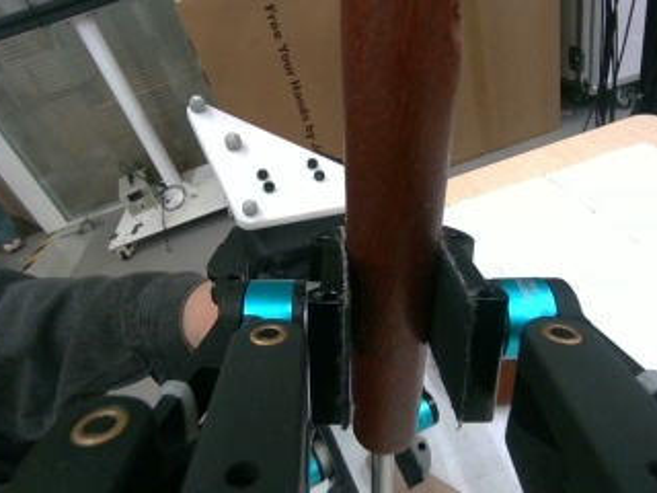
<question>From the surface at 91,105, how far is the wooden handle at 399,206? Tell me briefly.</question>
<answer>roughly 2.72 meters</answer>
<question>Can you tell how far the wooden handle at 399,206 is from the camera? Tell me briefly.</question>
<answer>It's 0.08 meters away.</answer>
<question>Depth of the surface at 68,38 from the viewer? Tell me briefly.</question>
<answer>I'd say 2.19 meters.</answer>
